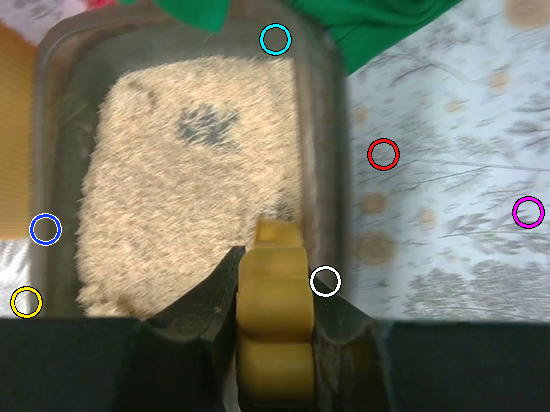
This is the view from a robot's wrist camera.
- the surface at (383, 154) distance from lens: 33.0 cm.
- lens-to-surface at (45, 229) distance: 31.1 cm.
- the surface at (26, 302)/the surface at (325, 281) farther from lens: The surface at (26, 302).
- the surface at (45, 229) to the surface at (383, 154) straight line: 30.0 cm.
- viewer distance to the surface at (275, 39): 31.2 cm.
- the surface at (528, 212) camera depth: 30.1 cm.
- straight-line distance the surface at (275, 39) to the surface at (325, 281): 20.3 cm.
